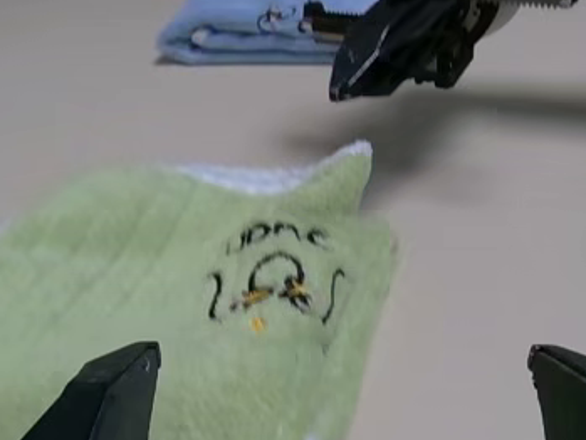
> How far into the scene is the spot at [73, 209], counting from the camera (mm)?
286 mm.
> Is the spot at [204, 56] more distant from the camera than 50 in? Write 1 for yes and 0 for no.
0
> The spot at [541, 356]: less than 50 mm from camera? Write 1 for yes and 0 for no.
0
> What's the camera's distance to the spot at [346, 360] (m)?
0.238 m.
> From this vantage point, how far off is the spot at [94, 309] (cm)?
24.4 cm.
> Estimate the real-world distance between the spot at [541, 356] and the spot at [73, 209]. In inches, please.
8.7 in.
